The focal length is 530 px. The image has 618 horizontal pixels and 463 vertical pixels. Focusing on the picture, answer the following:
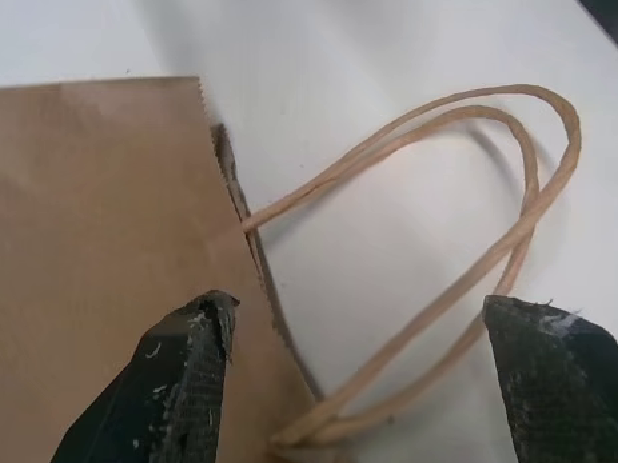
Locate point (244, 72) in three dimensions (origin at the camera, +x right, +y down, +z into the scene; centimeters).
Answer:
(-2.6, -6.3, 21.4)

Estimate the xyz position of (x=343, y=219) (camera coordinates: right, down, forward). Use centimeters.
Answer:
(1.1, -0.4, 17.1)

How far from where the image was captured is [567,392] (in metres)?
0.071

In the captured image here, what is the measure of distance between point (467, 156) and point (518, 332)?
0.088 meters

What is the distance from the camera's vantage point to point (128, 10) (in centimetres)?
25.9

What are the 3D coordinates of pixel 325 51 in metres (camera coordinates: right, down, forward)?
(0.006, -0.068, 0.203)

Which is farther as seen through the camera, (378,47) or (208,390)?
(378,47)

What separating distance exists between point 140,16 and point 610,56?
0.656ft

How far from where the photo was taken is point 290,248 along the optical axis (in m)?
0.172

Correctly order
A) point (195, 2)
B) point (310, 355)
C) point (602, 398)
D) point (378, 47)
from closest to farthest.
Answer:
1. point (602, 398)
2. point (310, 355)
3. point (378, 47)
4. point (195, 2)

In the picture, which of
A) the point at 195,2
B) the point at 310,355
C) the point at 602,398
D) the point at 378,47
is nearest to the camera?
the point at 602,398

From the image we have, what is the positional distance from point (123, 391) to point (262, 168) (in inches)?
5.03

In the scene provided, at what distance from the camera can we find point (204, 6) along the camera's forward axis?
0.239 metres

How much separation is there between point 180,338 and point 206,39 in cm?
18.2

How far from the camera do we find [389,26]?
0.196m

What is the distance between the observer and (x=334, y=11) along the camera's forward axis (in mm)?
209

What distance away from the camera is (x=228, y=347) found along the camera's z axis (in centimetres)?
10.4

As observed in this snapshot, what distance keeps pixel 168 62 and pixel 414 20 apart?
107 millimetres

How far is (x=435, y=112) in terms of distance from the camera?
6.86 inches

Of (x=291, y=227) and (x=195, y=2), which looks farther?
(x=195, y=2)

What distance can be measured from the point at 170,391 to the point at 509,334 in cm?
5.9

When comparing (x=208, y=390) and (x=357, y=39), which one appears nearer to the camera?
(x=208, y=390)

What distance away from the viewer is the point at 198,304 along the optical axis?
0.096m
